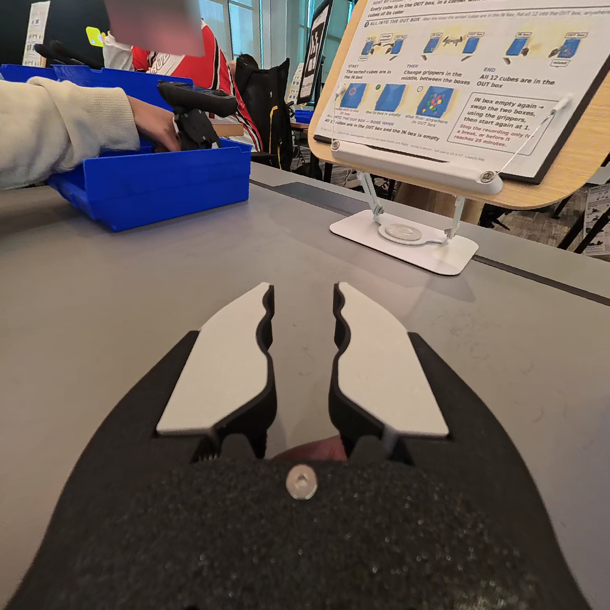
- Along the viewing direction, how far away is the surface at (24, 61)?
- 152.6cm
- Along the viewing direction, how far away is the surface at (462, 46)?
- 28.5cm
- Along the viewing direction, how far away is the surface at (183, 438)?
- 6.1cm
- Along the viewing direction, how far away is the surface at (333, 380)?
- 7.5cm
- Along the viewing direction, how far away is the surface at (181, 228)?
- 41.9cm
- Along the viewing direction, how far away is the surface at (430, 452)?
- 5.8cm
